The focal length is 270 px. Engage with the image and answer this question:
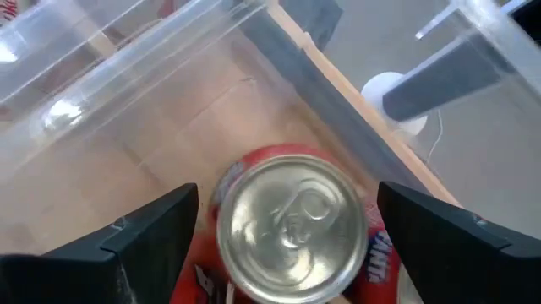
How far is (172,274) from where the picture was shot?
0.084 meters

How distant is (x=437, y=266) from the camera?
81 mm

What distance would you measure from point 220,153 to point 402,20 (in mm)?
214

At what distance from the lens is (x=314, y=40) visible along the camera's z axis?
9.78 inches

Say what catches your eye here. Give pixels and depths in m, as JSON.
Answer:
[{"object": "red soda can", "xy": [291, 228], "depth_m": 0.101}]

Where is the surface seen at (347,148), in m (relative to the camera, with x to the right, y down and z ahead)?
(0.068, -0.003, 0.234)

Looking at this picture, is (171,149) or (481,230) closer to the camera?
(481,230)

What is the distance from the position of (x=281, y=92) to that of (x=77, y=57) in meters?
0.172

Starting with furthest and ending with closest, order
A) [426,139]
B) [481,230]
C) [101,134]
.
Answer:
[426,139], [101,134], [481,230]

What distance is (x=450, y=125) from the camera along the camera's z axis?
9.76 inches

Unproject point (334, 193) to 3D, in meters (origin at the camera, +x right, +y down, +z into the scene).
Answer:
(0.025, 0.016, 0.105)

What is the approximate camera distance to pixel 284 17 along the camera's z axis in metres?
0.231

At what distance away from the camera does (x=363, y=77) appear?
24.7 centimetres

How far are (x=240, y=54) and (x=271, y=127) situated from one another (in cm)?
7.0

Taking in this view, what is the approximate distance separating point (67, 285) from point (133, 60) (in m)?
0.225

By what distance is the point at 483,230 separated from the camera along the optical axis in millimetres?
69

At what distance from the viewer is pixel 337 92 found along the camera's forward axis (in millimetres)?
233

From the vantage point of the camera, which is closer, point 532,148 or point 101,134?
point 101,134
